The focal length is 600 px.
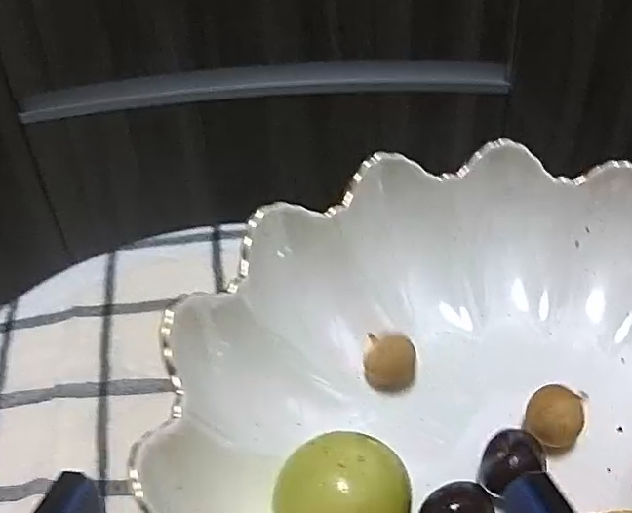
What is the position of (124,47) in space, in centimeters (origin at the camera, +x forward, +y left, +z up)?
(62.6, 21.3, 24.0)

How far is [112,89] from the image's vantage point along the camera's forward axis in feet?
2.167

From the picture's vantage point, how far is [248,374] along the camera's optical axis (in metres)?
0.228

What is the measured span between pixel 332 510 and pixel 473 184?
173mm

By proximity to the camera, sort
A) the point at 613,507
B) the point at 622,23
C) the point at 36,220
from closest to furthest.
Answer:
the point at 613,507 < the point at 622,23 < the point at 36,220

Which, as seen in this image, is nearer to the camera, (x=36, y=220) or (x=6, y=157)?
(x=6, y=157)

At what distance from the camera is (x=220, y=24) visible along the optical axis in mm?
616

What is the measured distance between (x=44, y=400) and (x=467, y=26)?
0.564 m

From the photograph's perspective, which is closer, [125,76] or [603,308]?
[603,308]

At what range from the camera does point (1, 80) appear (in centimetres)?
63.4

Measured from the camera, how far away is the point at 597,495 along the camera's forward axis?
21.1cm

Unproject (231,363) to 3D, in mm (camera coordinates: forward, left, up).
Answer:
(223, 32, -40)

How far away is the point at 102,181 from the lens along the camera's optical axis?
0.739 metres

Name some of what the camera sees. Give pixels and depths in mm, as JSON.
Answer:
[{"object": "green fruit", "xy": [340, 493], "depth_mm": 175}]

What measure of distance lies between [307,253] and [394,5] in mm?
445

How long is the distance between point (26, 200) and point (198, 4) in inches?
14.33

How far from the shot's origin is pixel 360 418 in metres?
0.248

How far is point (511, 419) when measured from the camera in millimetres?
245
